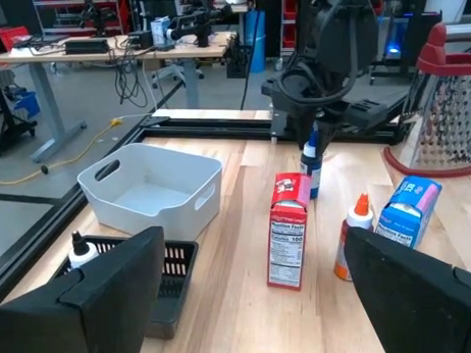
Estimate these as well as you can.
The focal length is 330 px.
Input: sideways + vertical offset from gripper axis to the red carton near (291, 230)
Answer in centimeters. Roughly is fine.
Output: To line the gripper up with the red carton near (291, 230) in its own frame, it should move 6 cm to the right and 11 cm down.
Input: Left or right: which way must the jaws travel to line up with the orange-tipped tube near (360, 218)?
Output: To bring the tool in line with the orange-tipped tube near (360, 218), nudge it right.
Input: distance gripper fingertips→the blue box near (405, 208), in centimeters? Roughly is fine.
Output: Right now, the blue box near (405, 208) is 27 cm from the gripper tips.
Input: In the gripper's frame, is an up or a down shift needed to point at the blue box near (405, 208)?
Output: For pointing at the blue box near (405, 208), the required vertical shift in the end effector's frame is down.
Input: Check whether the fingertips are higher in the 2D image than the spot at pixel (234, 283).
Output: Yes.
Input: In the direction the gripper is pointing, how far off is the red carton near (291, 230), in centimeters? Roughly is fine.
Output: Measured along the approach axis, the fingertips are short of the red carton near (291, 230) by 21 cm.
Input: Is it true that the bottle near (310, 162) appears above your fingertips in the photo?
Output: Yes.
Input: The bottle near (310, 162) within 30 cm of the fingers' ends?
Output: no
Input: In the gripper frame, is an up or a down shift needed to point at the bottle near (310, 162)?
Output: In the end effector's frame, pointing straight at the bottle near (310, 162) requires the gripper to move down.
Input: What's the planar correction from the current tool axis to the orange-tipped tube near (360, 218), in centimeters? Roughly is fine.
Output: The in-plane displacement from the gripper axis to the orange-tipped tube near (360, 218) amounts to 14 cm to the right and 10 cm down.
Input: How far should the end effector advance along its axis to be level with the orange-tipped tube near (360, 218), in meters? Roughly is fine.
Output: The axial distance from the jaws to the orange-tipped tube near (360, 218) is 0.23 m.
